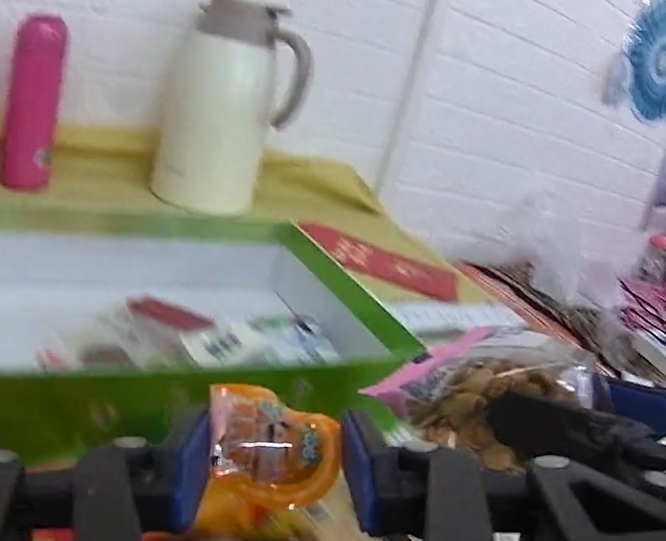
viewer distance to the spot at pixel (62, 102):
0.687 meters
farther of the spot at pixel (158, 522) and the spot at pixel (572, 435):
the spot at pixel (572, 435)
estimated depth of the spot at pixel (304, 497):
0.141 meters
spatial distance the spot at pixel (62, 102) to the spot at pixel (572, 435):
0.715 meters
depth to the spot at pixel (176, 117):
0.687 meters
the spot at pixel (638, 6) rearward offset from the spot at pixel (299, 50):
0.427 meters
